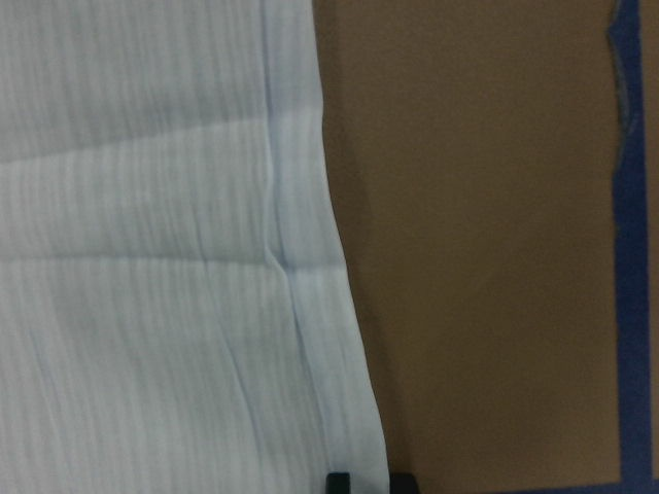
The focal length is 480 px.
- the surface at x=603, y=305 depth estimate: 143 mm
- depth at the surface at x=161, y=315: 145 mm
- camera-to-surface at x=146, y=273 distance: 143 mm
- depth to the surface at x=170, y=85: 138 mm
